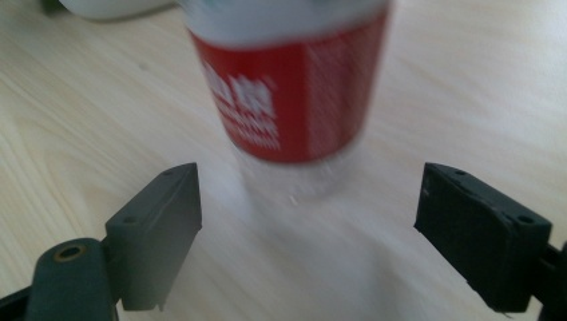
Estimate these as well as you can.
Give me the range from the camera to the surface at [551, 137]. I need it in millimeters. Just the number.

158

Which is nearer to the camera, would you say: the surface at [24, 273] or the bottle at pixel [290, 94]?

bottle at pixel [290, 94]

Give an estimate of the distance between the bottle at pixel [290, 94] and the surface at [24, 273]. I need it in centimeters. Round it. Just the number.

15

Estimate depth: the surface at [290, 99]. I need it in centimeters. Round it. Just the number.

9

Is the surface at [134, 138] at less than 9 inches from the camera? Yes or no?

Yes

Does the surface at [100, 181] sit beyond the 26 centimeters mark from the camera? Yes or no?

No

